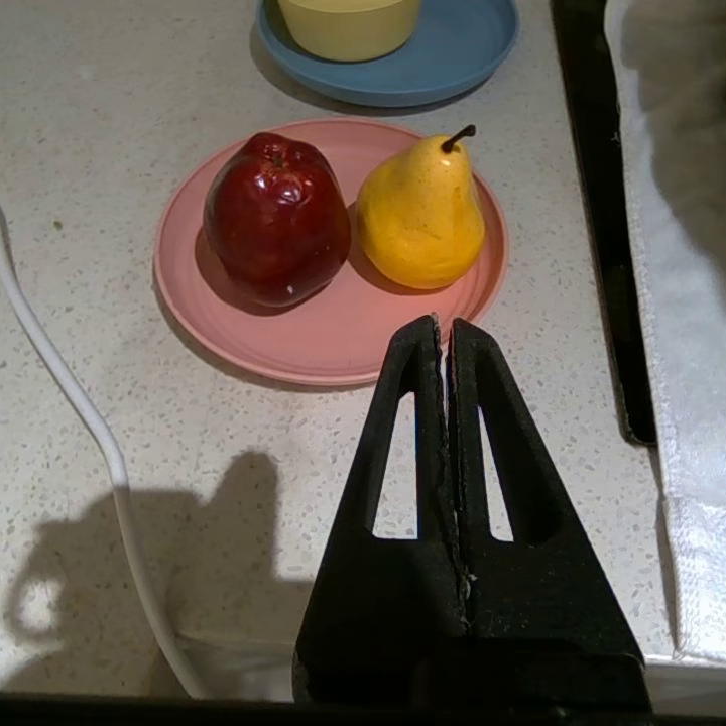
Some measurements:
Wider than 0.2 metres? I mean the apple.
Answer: No.
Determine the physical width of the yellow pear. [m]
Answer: 0.063 metres.
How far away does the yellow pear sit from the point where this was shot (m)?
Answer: 0.336 metres.
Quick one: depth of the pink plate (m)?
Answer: 0.358 metres.
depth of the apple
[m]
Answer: 0.317 metres.
